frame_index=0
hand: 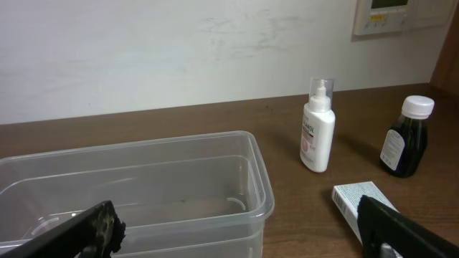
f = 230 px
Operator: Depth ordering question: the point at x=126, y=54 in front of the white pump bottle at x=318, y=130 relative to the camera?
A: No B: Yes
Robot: A
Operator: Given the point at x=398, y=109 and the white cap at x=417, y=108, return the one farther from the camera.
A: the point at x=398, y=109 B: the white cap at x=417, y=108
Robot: A
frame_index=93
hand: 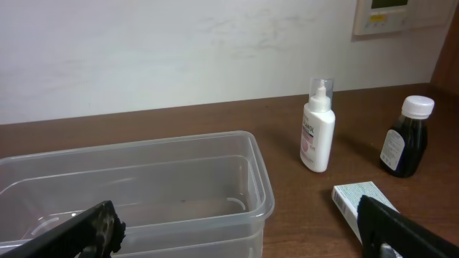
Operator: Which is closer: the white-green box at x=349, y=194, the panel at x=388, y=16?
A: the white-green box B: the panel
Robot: A
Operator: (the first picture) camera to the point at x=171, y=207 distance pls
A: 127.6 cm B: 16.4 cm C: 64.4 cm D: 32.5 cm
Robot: D
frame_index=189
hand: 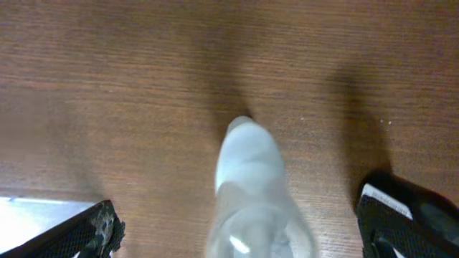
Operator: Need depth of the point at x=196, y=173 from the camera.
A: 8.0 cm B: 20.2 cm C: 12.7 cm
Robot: B
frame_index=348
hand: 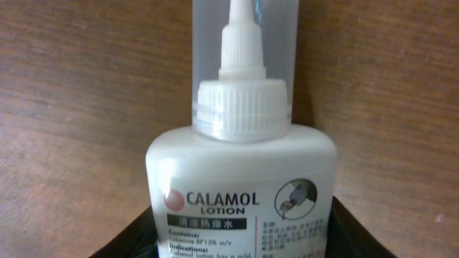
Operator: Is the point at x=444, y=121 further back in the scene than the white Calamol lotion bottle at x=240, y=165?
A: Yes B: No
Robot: A
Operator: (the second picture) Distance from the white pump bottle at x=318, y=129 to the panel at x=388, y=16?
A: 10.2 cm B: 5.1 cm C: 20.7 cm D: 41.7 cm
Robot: D
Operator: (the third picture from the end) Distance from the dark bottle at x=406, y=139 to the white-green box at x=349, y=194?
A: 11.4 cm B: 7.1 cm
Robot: A
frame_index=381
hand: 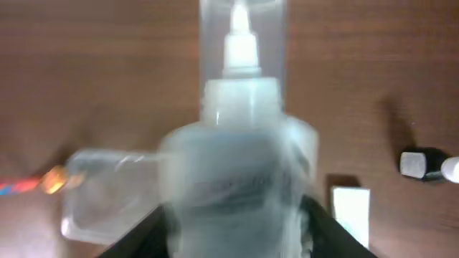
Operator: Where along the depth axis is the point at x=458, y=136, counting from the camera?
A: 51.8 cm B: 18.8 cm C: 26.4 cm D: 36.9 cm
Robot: D
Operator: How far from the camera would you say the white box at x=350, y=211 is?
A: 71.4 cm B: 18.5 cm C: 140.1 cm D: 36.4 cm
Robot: D
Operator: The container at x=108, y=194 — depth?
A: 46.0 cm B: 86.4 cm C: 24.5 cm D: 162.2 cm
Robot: A
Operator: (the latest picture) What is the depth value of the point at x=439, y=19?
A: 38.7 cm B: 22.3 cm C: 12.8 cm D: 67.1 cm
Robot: A
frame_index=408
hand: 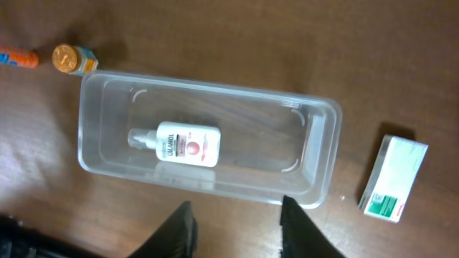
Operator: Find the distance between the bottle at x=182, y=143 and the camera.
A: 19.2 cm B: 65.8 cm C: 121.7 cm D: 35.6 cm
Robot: D
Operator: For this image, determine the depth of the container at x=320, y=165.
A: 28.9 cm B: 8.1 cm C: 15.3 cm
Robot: A
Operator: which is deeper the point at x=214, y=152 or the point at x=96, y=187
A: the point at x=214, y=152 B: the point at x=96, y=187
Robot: B
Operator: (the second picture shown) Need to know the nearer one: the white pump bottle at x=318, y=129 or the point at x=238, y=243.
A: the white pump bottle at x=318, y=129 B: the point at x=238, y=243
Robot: B
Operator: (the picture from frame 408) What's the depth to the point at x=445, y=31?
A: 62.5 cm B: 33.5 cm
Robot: B
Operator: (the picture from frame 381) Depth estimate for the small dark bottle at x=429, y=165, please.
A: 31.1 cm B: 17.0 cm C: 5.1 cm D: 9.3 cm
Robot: A
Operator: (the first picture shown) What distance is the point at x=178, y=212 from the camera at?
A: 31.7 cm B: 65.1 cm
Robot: A
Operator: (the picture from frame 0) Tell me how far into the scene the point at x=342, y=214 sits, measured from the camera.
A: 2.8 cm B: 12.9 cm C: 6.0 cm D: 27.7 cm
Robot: D
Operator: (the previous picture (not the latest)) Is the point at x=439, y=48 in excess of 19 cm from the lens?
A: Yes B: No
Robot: A
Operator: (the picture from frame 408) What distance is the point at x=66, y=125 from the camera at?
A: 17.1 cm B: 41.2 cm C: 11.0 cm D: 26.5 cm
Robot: B
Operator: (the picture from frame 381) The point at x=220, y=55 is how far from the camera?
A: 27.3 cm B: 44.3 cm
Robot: B
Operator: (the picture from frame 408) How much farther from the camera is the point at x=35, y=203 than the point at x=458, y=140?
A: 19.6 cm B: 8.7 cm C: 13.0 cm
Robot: B
